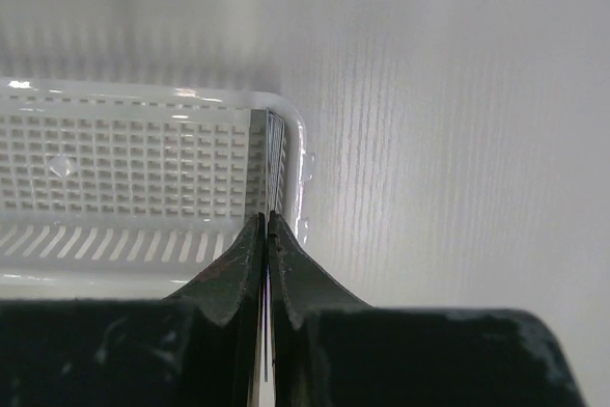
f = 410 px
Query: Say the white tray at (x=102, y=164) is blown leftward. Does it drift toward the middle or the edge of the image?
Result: the edge
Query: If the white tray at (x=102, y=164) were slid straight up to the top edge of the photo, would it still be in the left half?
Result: yes
